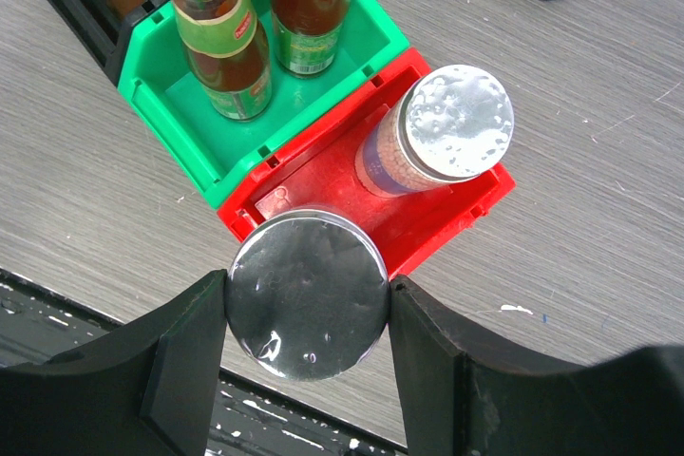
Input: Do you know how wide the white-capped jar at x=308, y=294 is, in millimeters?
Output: 56 mm
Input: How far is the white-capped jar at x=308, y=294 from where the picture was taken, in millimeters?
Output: 135 mm
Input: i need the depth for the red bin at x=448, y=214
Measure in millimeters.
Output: 299 mm
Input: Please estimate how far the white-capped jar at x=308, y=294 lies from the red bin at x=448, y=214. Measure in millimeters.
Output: 195 mm
